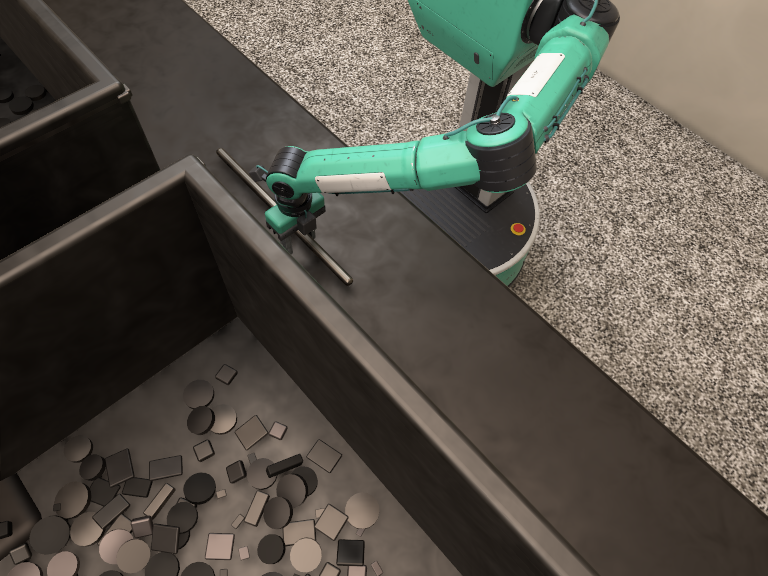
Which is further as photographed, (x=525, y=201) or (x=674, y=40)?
(x=674, y=40)

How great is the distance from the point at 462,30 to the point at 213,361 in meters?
0.846

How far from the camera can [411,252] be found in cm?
122.9

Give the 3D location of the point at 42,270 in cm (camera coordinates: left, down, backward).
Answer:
(40.4, -2.1, -69.5)

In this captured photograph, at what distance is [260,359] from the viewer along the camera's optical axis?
1.059m

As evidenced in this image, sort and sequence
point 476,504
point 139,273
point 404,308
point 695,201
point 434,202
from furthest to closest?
point 695,201 > point 434,202 > point 404,308 > point 139,273 > point 476,504

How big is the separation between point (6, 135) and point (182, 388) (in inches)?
18.66

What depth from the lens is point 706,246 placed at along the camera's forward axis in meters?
2.228

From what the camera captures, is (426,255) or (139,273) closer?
(139,273)

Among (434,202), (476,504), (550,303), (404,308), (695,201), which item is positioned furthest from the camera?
(695,201)

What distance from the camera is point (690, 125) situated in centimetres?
251.9

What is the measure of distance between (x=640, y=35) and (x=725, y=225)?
2.851 ft

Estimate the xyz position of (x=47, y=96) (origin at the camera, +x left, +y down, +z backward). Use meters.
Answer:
(0.782, -0.445, -1.363)

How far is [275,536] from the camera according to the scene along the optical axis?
35.32 inches

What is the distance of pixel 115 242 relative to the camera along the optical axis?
746 millimetres

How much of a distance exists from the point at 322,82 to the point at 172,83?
1237 millimetres

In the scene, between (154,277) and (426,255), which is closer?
(154,277)

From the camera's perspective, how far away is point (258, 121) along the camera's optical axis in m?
1.398

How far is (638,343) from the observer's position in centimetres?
201.3

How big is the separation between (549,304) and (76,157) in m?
1.595

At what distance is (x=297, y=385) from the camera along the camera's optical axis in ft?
3.366

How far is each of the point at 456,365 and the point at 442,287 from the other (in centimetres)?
17.0

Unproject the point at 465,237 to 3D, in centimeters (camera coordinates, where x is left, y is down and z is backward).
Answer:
(-26.0, -16.1, -187.4)
